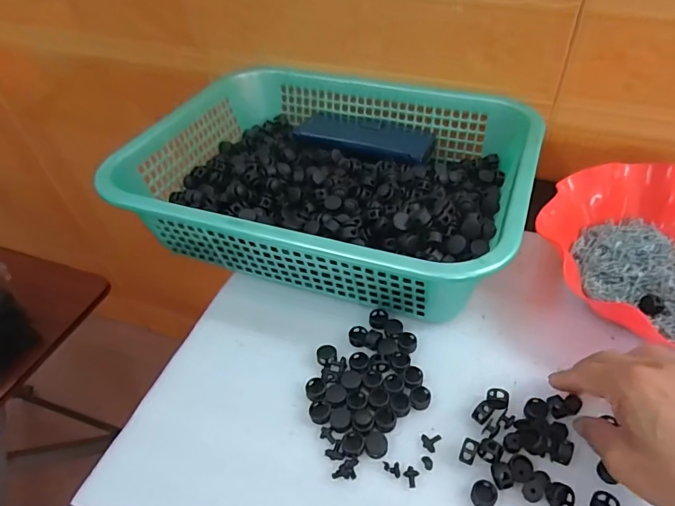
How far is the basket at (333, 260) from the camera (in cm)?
49.3
